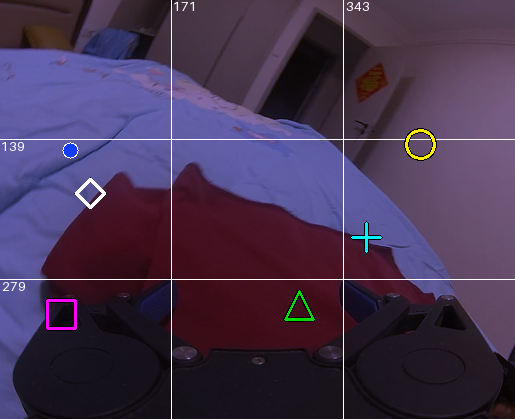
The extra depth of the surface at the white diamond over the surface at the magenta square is 13 centimetres.
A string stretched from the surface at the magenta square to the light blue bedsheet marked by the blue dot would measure 24 centimetres.
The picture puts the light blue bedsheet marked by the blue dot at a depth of 22 centimetres.
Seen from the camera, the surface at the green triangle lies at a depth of 20 centimetres.
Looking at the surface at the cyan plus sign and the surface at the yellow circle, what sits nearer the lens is the surface at the cyan plus sign.
